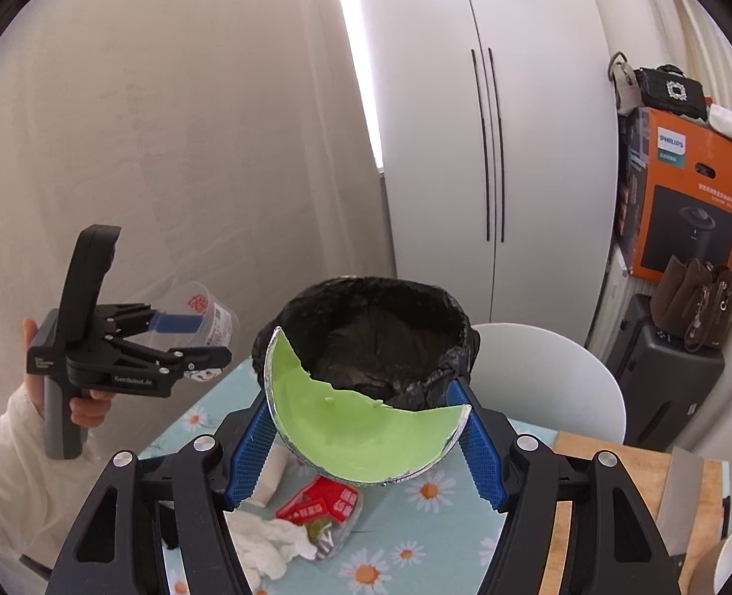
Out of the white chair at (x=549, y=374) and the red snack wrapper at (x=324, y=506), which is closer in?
The nearer one is the red snack wrapper.
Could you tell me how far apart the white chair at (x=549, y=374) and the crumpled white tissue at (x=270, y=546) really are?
roughly 47.2 centimeters
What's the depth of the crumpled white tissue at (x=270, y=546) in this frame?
Roughly 24.4 centimeters from the viewpoint.
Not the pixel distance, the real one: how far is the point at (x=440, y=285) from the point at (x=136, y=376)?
About 139.8 centimeters, straight-line.
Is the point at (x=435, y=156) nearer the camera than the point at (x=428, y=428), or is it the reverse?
Looks like the point at (x=428, y=428).
